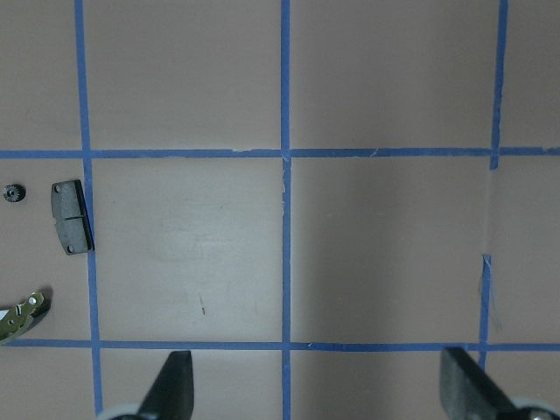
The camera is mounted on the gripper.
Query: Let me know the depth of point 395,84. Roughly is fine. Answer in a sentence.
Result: The camera is separated from point 395,84 by 47 cm.
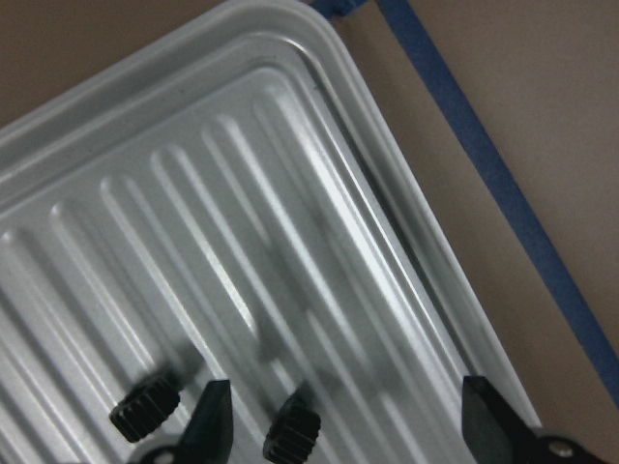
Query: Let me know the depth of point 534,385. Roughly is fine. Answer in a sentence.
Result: The camera is separated from point 534,385 by 17 cm.
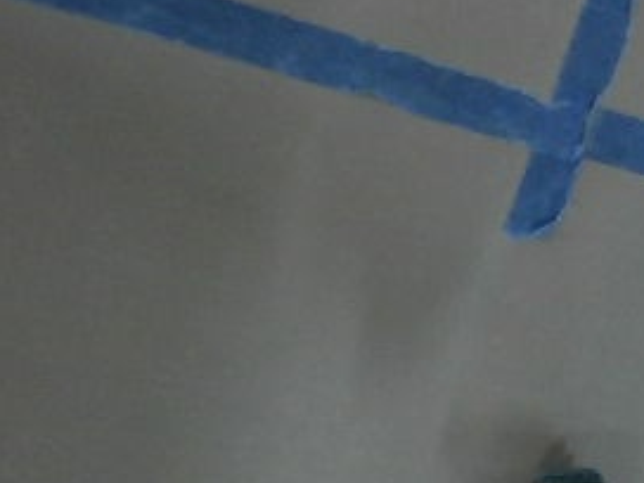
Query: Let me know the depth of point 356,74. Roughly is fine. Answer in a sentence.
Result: The camera is separated from point 356,74 by 19 cm.
